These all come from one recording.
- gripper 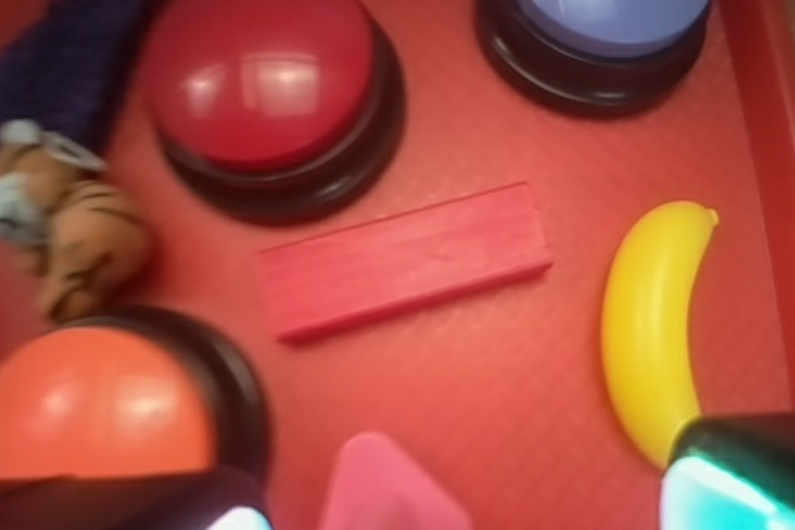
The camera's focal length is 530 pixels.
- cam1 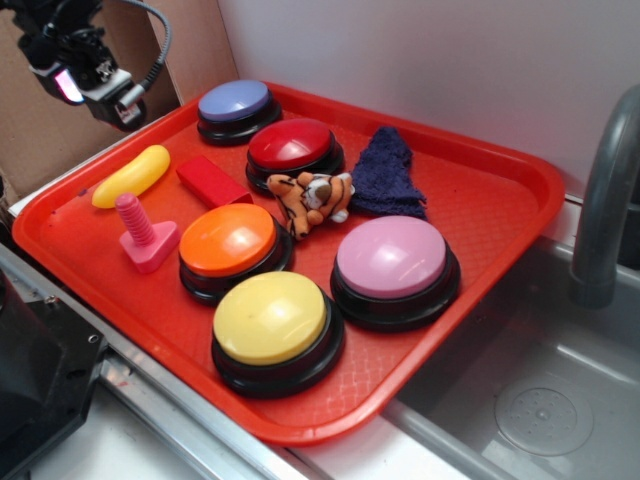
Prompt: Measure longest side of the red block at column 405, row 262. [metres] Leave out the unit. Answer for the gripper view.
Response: 0.091

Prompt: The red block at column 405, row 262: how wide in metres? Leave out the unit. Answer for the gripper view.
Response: 0.031

